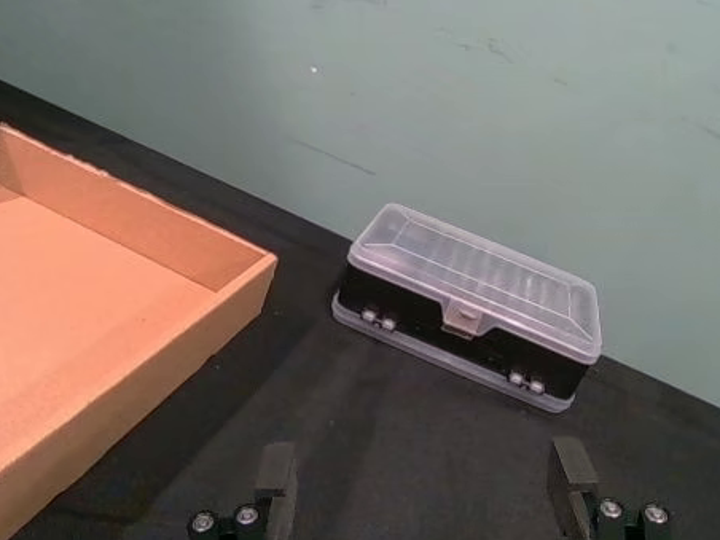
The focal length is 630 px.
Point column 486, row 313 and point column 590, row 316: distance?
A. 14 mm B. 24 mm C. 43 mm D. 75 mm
D
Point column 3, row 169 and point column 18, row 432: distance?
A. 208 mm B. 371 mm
A
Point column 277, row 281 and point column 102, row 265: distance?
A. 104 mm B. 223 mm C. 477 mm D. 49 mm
A
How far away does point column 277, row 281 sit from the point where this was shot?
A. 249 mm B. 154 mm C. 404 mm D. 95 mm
C
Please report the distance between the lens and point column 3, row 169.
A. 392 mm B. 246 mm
A
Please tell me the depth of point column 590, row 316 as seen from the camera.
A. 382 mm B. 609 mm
A
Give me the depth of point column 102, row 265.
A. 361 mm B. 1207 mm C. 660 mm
A
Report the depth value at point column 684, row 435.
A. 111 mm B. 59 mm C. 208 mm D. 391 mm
D
